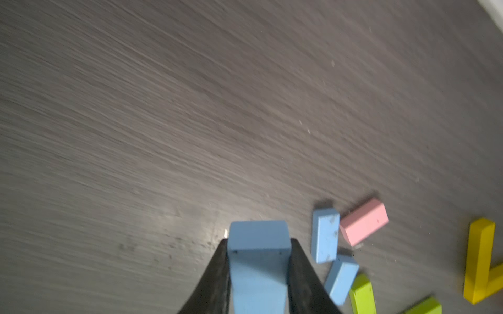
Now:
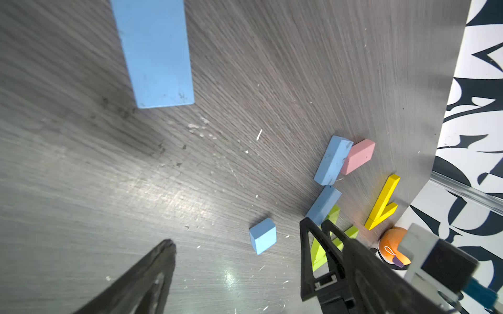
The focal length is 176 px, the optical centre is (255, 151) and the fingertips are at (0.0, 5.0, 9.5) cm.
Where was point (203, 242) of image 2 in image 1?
out of view
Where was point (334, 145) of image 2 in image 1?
[315, 221]
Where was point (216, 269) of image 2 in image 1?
out of view
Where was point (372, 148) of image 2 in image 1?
[385, 208]
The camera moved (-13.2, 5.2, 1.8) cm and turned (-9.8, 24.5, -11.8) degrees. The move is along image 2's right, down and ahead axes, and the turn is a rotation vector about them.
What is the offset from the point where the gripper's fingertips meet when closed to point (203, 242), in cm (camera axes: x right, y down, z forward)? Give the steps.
Match in image 1: out of view, so can't triangulate
Depth by eye ≈ 17.3 cm
Right of the camera ≈ -5.2 cm
Down from the camera ≈ 8.5 cm
Offset = (right, down, depth) - fingertips = (-5.2, 8.5, 17.3) - (0.0, 5.0, 9.5) = (-5.2, 3.5, 7.8) cm
Between the fingers? no
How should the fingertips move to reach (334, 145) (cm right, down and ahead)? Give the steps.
Match in image 1: (315, 221)
Lens distortion: small
Without the rotation = (315, 221) rotated by (9.8, -24.5, 11.8) degrees = (226, 188)
Shift in x = 226 - 334 = -108 px
Pixels from centre = 226 - 255 = -29 px
Depth = (focal length × move right - pixels from centre × move ahead) / shift = (176 × (-13.2) - (-29) × 1.8) / (-108) = (-2323.2 - (-52.2)) / (-108) = -2271 / (-108) = 21.0 cm
Right of the camera = (x - centre x) × depth / focal length = (334 - 255) × 21.0 / 176 = 9.4 cm
Down from the camera = (y - centre y) × depth / focal length = (145 - 151) × 21.0 / 176 = -0.7 cm
Offset = (right, down, depth) - fingertips = (9.4, -0.7, 21.0) - (0.0, 5.0, 9.5) = (9.4, -5.7, 11.5) cm
Between the fingers? no
